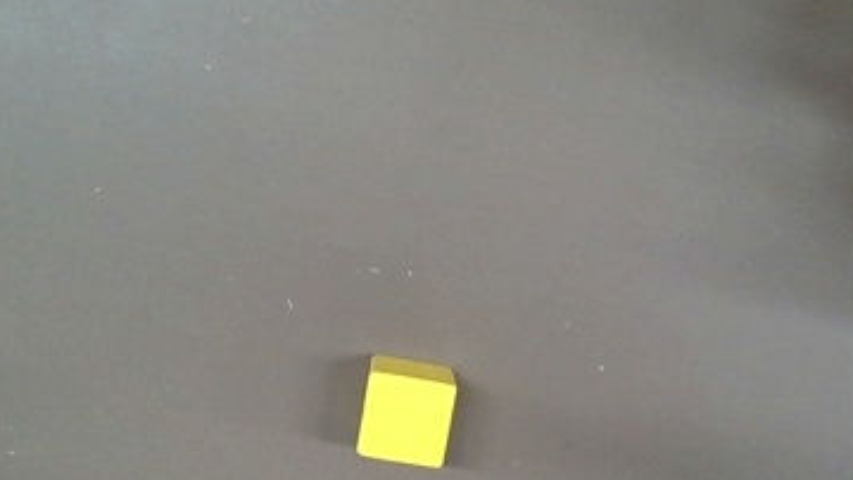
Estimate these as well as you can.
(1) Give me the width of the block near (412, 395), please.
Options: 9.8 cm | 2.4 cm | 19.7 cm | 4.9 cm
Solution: 4.9 cm
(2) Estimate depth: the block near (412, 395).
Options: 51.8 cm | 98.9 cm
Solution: 51.8 cm
